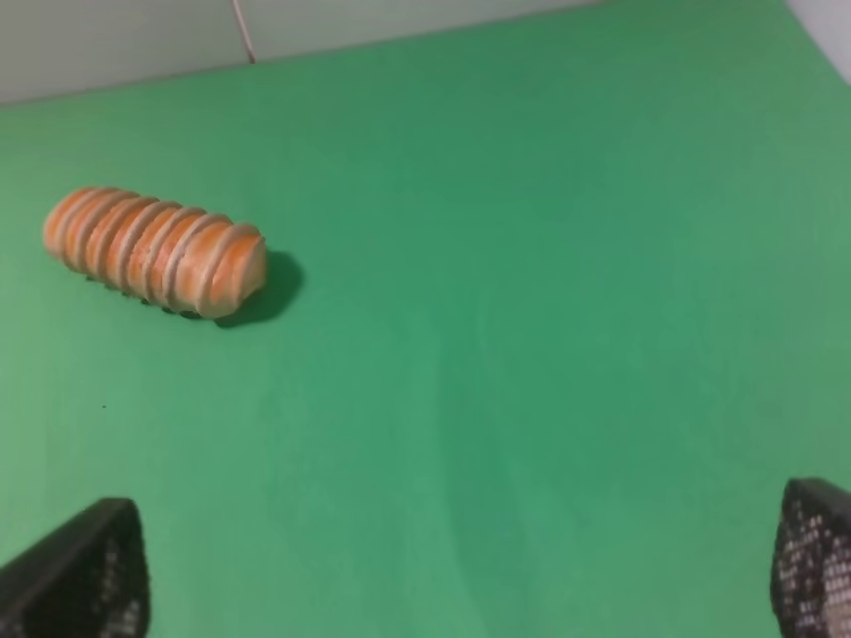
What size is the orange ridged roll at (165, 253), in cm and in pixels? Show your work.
Physical size ~ 13.8 cm
Edge pixels: (47, 218), (264, 283)
Size in pixels = sqrt((264 - 47)**2 + (283 - 218)**2) = 227 px
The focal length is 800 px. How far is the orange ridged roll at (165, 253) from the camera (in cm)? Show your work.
Distance = focal length * physical size / size in pixels = 800 * 13.8 / 227 = 48.6 cm
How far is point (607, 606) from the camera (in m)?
0.337
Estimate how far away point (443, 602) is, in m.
0.345
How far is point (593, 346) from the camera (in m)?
0.425
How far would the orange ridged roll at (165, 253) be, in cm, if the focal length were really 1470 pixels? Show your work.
Distance = focal length * physical size / size in pixels = 1470 * 13.8 / 227 = 89.4 cm
